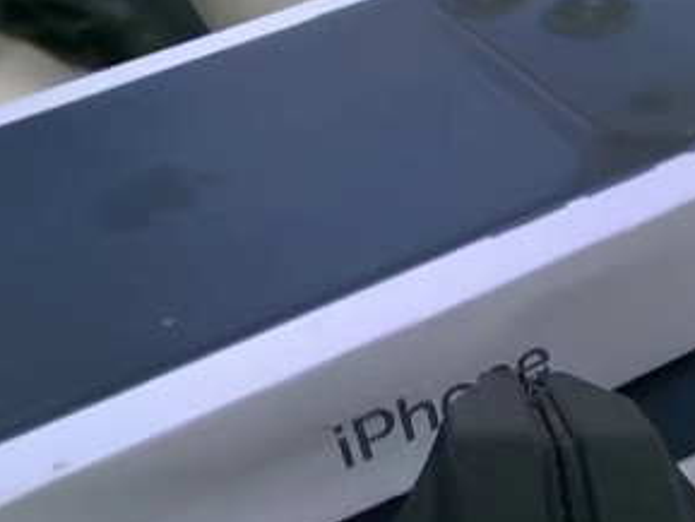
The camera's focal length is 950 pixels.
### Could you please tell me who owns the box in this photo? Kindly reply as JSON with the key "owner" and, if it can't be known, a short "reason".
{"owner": null, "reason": "The photo does not show who owns the box."}

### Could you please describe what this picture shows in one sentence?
A white iPhone box with a dark blue phone pictured on its top is seen close up, with a dark gripper tip partly covering the lettering on its side.

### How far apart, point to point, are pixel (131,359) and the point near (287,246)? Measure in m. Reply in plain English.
0.023 m or so.

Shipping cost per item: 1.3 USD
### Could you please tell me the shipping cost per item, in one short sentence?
The shipping cost per item is 1.3 USD.

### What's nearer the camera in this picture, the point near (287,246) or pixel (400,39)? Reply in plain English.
The point near (287,246) is nearer the lens.

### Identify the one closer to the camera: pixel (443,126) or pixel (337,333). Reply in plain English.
Closer: pixel (337,333)

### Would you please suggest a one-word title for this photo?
Packaging

